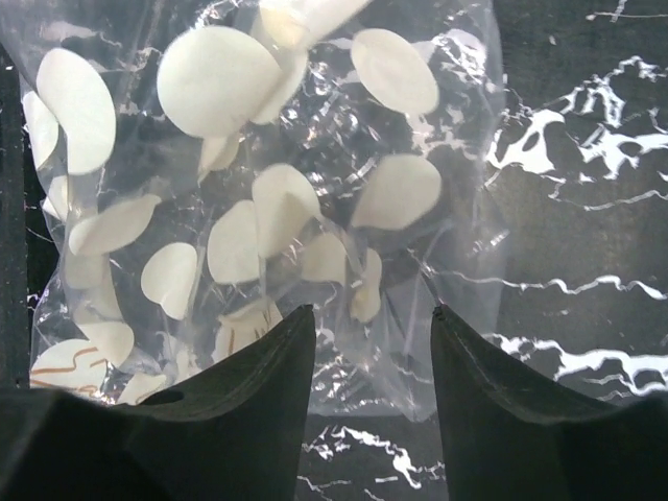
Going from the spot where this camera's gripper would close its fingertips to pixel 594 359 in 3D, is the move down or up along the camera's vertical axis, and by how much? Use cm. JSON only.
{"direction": "down", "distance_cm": 3.1}

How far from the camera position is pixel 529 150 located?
0.193 m

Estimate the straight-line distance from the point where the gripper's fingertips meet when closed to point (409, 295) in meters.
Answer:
0.062

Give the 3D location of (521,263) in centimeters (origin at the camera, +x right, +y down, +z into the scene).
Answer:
(8.6, 0.6, 20.0)

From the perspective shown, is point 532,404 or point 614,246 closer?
point 532,404

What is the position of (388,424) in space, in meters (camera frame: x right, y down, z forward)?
(0.028, 0.086, 0.222)

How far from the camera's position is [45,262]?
0.242 m

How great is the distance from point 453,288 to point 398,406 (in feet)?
0.213

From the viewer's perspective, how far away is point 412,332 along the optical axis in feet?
0.689

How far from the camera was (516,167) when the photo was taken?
19.5 cm

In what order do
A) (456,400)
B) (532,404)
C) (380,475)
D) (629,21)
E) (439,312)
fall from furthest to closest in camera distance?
(380,475) > (629,21) > (439,312) > (456,400) > (532,404)

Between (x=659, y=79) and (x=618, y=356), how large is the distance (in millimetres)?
124

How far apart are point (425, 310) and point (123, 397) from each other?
0.138 metres

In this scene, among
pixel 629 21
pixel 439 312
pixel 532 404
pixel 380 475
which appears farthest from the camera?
pixel 380 475

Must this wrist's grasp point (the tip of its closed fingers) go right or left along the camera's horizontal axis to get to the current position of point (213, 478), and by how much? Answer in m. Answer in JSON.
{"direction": "left", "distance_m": 0.029}

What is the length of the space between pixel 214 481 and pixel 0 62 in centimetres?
25.8

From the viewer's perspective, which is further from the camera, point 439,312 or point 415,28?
point 415,28

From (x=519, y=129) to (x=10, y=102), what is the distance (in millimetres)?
244

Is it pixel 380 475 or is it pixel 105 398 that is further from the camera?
pixel 380 475

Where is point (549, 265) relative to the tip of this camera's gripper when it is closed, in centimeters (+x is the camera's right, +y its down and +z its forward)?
(8.6, -1.4, 5.0)

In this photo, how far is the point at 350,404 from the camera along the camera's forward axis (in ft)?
0.726

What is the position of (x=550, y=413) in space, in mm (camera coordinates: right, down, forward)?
(31, 23, 61)

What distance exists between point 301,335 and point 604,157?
6.16 inches

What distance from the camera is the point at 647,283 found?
7.54 inches

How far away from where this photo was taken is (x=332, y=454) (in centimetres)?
23.0

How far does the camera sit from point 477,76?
19.0 cm

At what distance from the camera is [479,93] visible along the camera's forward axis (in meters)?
0.190
